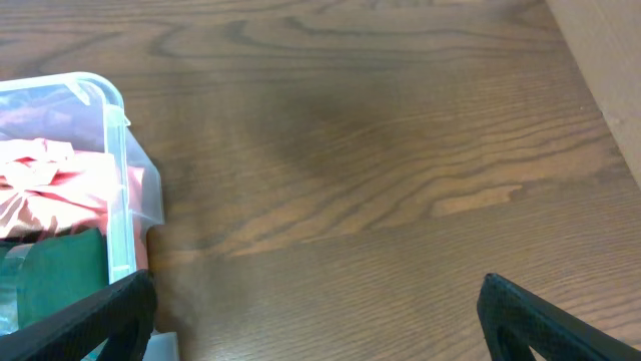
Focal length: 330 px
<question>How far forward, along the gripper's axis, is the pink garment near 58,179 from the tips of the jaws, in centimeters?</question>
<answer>The pink garment is 17.0 cm ahead.</answer>
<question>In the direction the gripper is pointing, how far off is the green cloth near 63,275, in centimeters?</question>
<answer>About 11.0 cm, forward only.</answer>
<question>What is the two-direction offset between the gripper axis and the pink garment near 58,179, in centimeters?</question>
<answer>You'd move 21.7 cm to the left and 4.1 cm down.</answer>
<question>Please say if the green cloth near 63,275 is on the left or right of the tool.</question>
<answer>Left, that's it.</answer>
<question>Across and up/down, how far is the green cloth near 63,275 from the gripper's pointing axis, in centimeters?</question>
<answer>To center the green cloth near 63,275 on the tool axis, the gripper moves 18.5 cm to the left and 8.9 cm down.</answer>
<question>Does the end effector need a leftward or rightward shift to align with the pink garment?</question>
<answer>Going by the photo, left.</answer>
